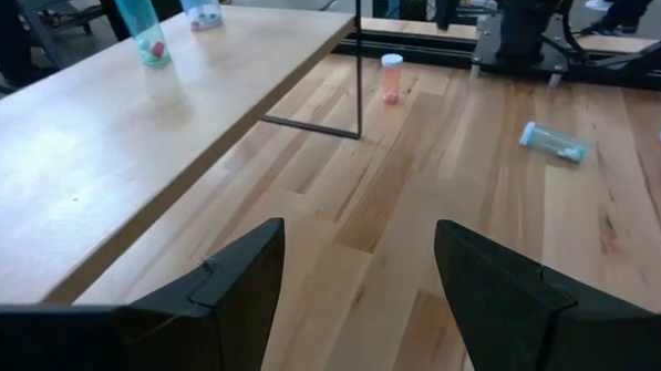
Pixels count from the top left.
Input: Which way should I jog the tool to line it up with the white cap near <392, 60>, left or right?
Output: Right
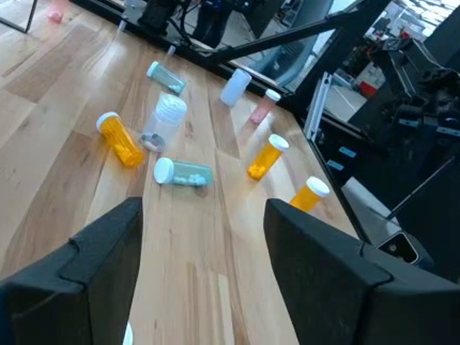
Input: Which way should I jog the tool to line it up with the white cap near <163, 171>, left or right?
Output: Left
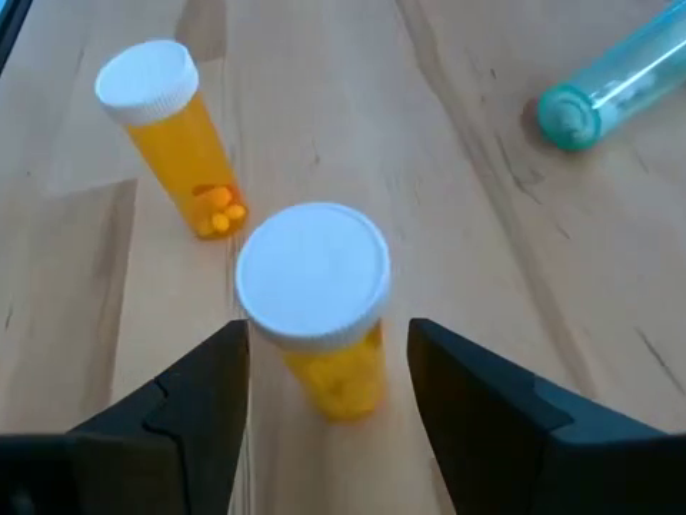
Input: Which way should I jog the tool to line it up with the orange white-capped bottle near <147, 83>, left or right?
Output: Left
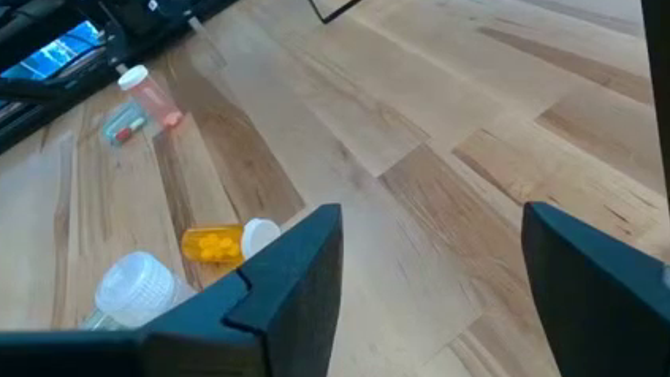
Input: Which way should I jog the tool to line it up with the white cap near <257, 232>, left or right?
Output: Left
